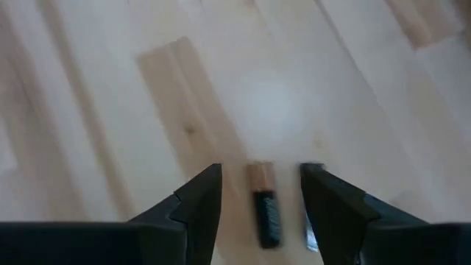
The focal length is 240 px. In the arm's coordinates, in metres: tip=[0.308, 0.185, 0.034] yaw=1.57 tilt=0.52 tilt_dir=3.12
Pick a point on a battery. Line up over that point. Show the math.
Battery: pixel (265, 210)
Going straight down, the gripper lands at: (255, 173)
Gap right in the picture: about 0.005 m
Gap up in the picture: about -0.021 m
Picture right, in the arm's axes = (cos(yaw), sin(yaw)) = (cos(1.57), sin(1.57)) = (0.001, 1.000)
Picture up, in the arm's axes = (-sin(yaw), cos(yaw)) = (-1.000, 0.001)
Move = gap right * picture right + gap up * picture up = 0.005 * (0.001, 1.000) + (-0.021) * (-1.000, 0.001) = (0.021, 0.005) m
Goal = tip + move = (0.308, 0.185) + (0.021, 0.005) = (0.329, 0.190) m
Distance to move = sqrt(0.021^2 + 0.005^2) = 0.022 m
Lined up to begin with (within 0.02 m)? 0.022 >= 0.02, so no
